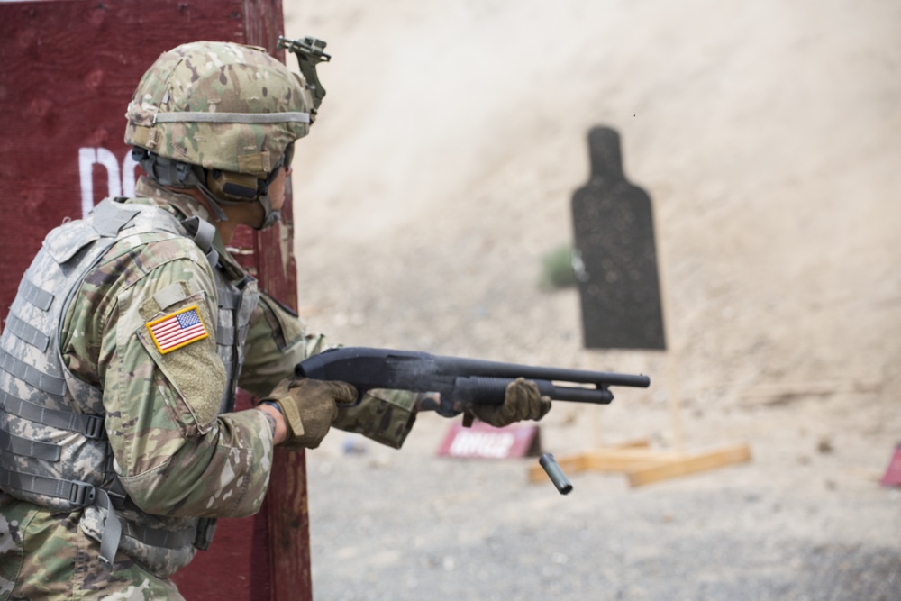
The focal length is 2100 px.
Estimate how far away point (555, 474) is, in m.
5.129
